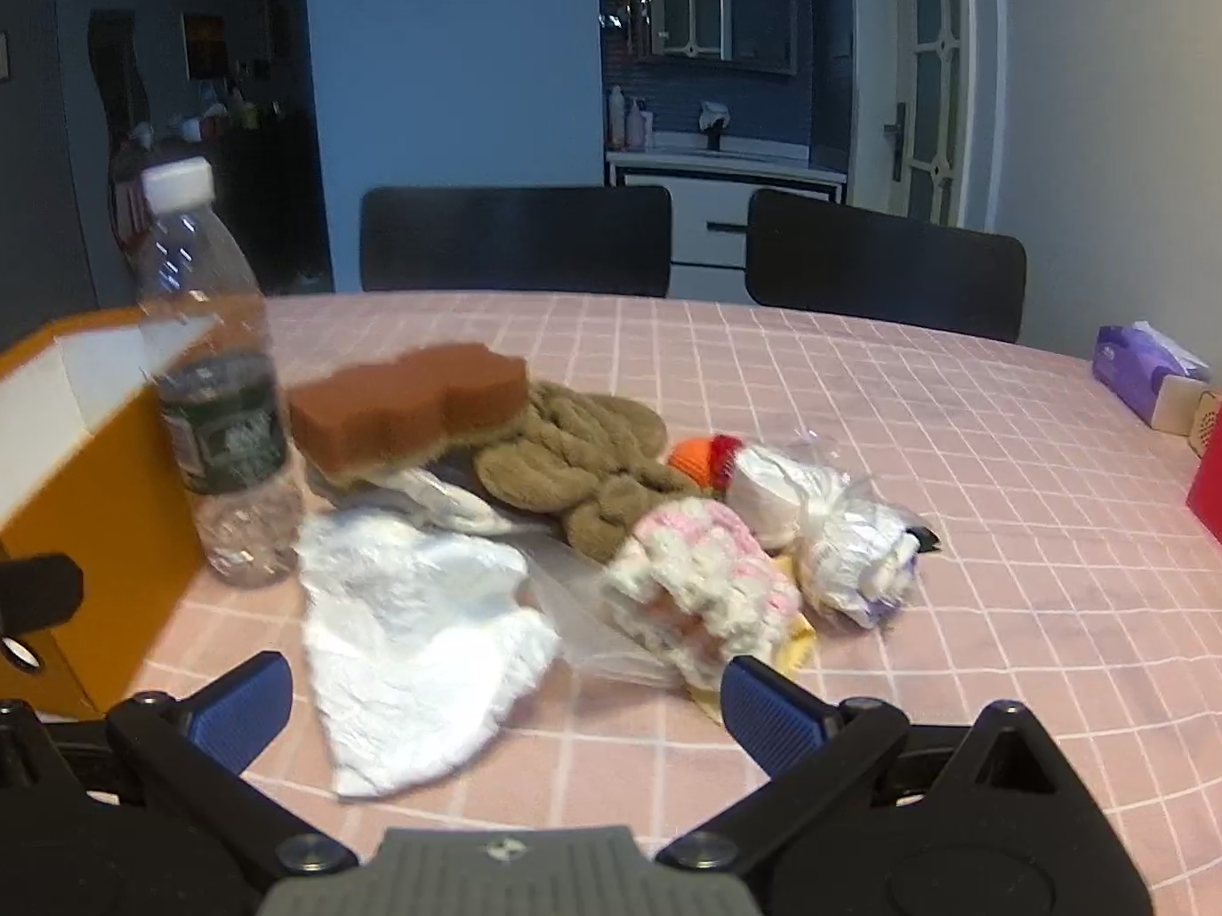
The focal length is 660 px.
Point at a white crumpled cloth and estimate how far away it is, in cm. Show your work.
Pixel: (414, 640)
Edges: (307, 663), (550, 623)
Size in the image = sqrt((550 - 307)^2 + (663 - 623)^2) = 246 px
Physical size: about 11.0 cm
Depth = focal length * physical size / size in the image = 660 * 11.0 / 246 = 29.5 cm
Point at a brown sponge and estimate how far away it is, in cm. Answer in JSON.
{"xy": [409, 409], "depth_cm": 29.8}
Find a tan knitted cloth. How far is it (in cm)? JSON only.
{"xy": [582, 471], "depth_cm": 33.9}
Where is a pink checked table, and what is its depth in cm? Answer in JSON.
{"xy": [876, 400], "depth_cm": 52.5}
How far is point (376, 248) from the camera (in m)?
0.835
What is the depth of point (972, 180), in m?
0.989
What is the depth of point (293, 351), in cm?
66.2
